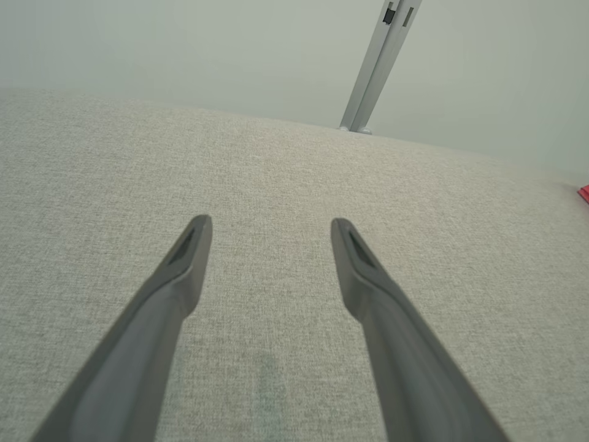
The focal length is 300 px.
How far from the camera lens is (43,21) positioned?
43.0cm

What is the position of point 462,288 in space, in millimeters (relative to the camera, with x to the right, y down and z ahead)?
(115, 47, 220)

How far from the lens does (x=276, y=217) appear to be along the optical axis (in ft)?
0.73

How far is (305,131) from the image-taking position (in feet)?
1.10

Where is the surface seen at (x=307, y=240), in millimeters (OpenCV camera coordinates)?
(8, 14, 214)

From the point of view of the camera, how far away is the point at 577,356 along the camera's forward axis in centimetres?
20.6

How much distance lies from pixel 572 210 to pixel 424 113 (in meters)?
0.45

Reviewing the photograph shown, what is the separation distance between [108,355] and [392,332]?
0.06 metres

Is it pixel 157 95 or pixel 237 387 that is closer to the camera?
pixel 237 387

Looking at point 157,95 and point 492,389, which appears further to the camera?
point 157,95

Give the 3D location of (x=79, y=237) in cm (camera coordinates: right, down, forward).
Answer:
(-13.0, 1.0, 16.7)

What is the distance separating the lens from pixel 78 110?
0.858ft

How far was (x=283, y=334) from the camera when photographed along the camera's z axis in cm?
16.3

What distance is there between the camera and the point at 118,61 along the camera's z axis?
1.650 ft

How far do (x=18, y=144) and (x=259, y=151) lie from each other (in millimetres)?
201

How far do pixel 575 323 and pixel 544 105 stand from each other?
0.75 meters

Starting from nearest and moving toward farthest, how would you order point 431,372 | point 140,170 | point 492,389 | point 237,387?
1. point 431,372
2. point 237,387
3. point 492,389
4. point 140,170

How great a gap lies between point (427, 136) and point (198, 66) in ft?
1.87

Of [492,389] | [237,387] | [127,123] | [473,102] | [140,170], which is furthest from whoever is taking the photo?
[473,102]

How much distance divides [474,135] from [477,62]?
0.19 metres

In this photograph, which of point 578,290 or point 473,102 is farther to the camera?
point 473,102

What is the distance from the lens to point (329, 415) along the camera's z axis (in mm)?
143

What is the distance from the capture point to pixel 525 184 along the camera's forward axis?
14.81 inches
